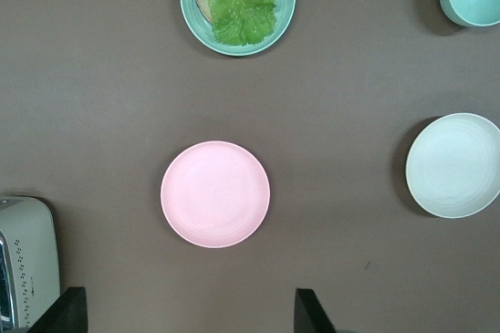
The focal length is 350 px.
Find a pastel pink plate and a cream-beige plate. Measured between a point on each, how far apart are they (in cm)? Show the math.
Pastel pink plate: pixel (216, 194), depth ≈ 66.5 cm
Cream-beige plate: pixel (455, 166), depth ≈ 66.5 cm
Difference across the image ≈ 45.7 cm
Depth difference = 66.5 - 66.5 = 0.0 cm
Total distance = √(difference across the image² + depth difference²) = √(45.7² + 0.0²) = 45.7 cm
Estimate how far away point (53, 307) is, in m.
0.130
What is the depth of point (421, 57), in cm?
64.7
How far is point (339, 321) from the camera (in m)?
0.714
